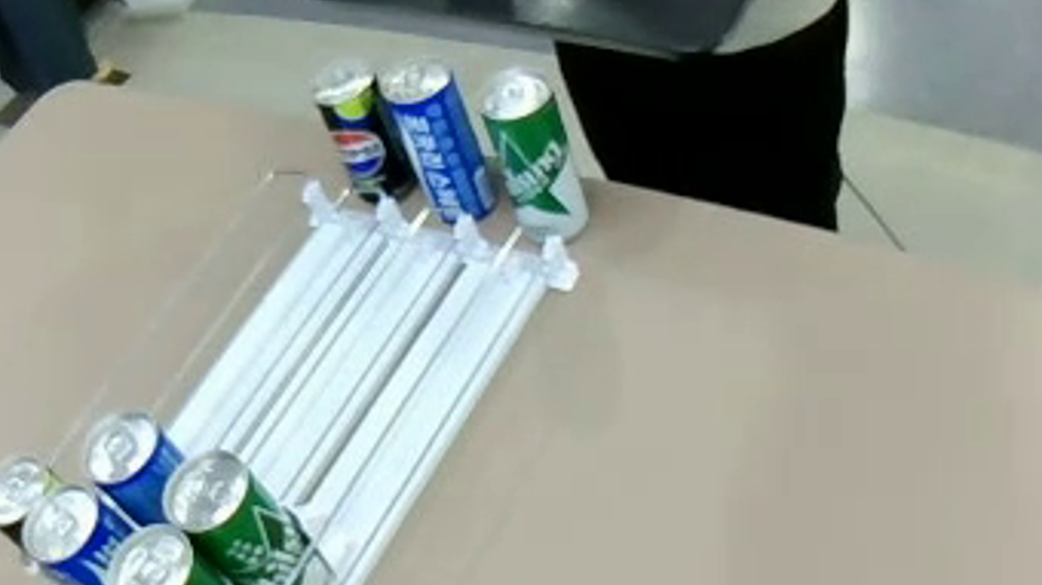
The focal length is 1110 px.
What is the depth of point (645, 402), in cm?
71.6
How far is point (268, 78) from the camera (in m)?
2.669
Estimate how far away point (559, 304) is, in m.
0.782
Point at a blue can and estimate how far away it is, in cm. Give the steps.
Position in the image: (130, 457)
Edge pixels: (107, 496), (163, 439)
Span in pixels = sqrt((163 - 107)^2 + (496 - 439)^2) = 80 px
Actual span ≈ 4.6 cm
Depth = focal length * actual span / span in pixels = 1110 * 4.6 / 80 = 63.8 cm
